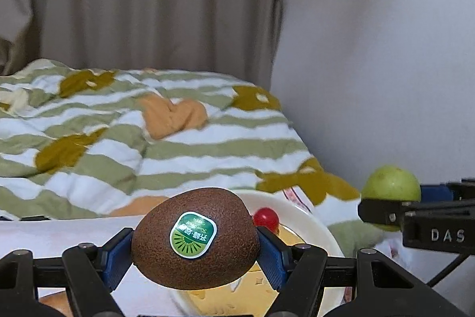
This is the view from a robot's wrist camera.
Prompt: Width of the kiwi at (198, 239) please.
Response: Roughly 5.9 cm

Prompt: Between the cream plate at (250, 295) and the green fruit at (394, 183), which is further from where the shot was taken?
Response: The cream plate

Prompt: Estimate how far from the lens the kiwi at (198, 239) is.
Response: Roughly 12.5 cm

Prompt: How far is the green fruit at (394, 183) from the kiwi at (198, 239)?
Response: Roughly 16.1 cm

